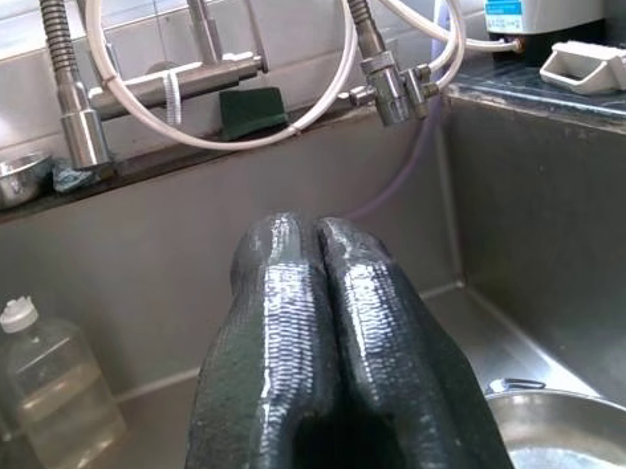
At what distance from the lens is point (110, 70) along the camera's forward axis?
0.45 meters

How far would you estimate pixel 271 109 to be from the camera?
53.0 cm

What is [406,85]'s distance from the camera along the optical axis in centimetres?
40.0

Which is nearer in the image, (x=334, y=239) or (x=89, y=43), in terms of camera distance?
(x=334, y=239)

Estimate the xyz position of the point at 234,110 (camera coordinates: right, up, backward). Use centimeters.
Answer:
(-8.1, 12.7, -53.1)

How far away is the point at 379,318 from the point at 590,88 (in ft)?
1.22

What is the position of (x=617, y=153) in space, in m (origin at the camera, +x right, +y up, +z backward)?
(0.187, 0.050, -0.334)

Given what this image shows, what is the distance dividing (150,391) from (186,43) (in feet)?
1.20

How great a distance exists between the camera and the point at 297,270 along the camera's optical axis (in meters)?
0.07

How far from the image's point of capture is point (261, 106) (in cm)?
53.4

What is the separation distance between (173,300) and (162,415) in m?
0.12

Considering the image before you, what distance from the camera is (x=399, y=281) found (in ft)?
0.24

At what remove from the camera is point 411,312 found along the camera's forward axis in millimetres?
68

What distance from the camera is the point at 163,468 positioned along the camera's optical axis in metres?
0.47

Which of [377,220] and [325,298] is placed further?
[377,220]

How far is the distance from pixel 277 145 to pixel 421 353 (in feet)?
1.50

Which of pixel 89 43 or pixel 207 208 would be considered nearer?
pixel 89 43
